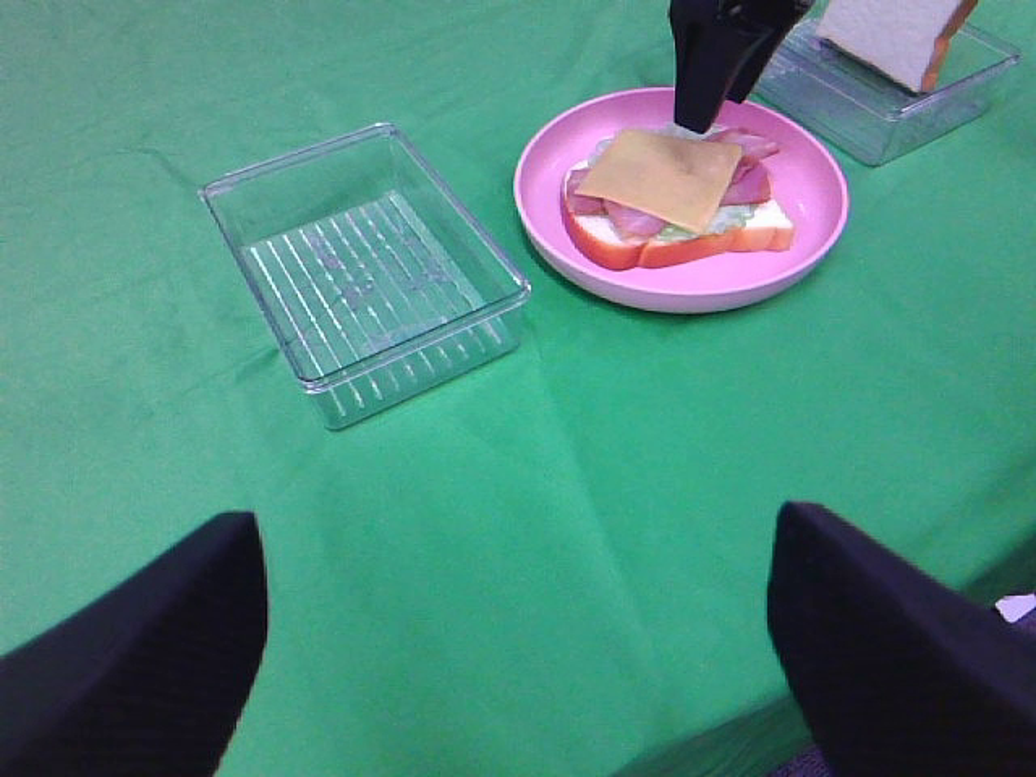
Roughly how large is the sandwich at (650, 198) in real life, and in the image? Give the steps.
Actual span ~ 13.3 cm
Opposite edges: (561, 203), (772, 192)
Span in pixels = sqrt((772 - 561)**2 + (203 - 192)**2) = 211 px
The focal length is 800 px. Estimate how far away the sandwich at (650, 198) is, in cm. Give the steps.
Distance = focal length * actual span / span in pixels = 800 * 13.3 / 211 = 50.4 cm
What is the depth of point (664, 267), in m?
0.50
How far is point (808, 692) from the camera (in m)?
0.11
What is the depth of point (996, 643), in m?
0.08
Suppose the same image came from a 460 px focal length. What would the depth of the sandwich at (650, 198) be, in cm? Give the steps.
Distance = focal length * actual span / span in pixels = 460 * 13.3 / 211 = 29.0 cm
